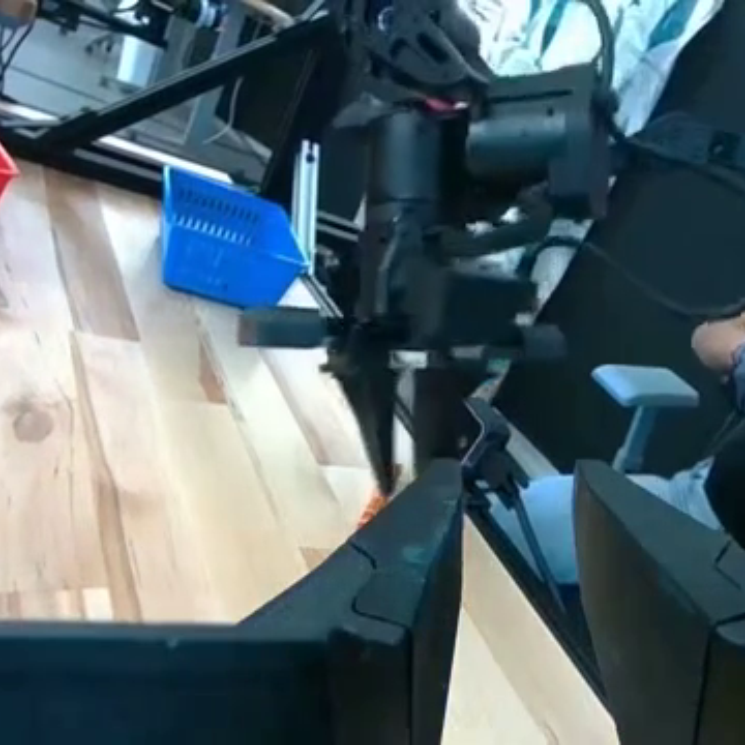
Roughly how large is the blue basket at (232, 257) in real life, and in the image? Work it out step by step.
Physical size ≈ 11.1 cm
Edges: (162, 224), (305, 265)
Size in pixels = √((305 - 162)² + (265 - 224)²) = 149 px
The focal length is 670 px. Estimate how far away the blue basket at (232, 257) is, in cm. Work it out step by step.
Depth = focal length × physical size / size in pixels = 670 × 11.1 / 149 = 49.9 cm
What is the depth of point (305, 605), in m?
0.060
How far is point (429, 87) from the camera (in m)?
0.344
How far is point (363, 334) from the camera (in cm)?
35.5
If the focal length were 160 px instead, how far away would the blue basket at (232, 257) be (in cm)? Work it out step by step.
Depth = focal length × physical size / size in pixels = 160 × 11.1 / 149 = 11.9 cm
